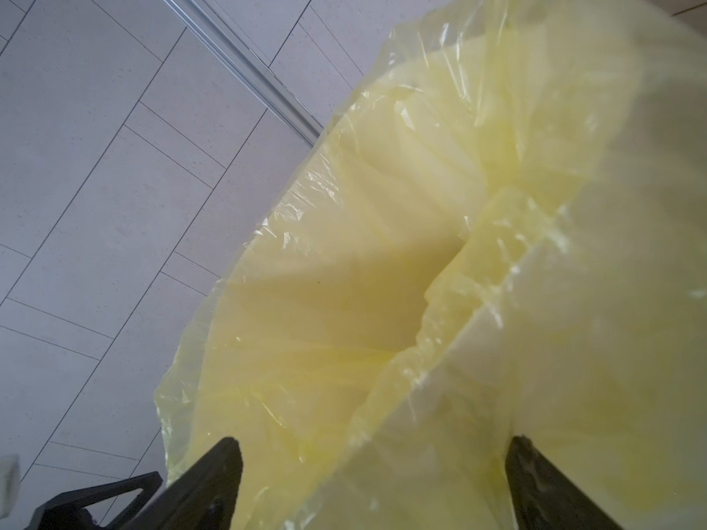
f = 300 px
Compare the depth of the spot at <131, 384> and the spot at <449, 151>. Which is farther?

the spot at <131, 384>

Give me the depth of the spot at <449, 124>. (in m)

0.162 m

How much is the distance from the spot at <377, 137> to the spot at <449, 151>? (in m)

0.050 m

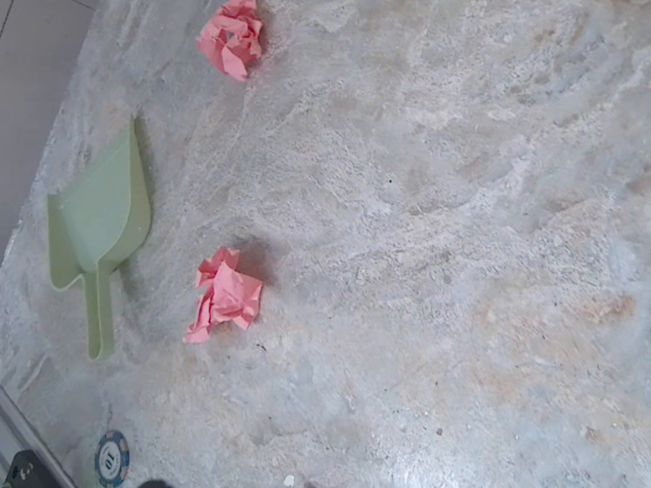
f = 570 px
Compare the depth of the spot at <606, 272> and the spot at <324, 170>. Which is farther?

the spot at <324, 170>

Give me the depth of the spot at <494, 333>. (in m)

0.314 m

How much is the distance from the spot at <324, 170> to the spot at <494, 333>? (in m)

0.162 m

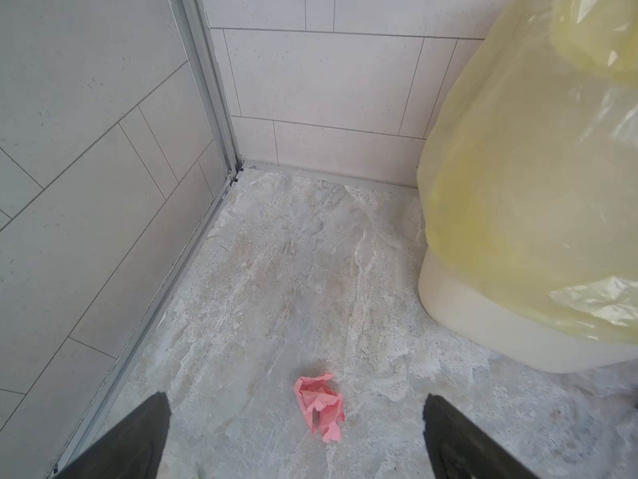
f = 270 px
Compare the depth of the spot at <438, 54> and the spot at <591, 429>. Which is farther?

the spot at <438, 54>

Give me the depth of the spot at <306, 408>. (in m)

0.266 m

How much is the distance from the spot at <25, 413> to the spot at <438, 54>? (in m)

0.593 m

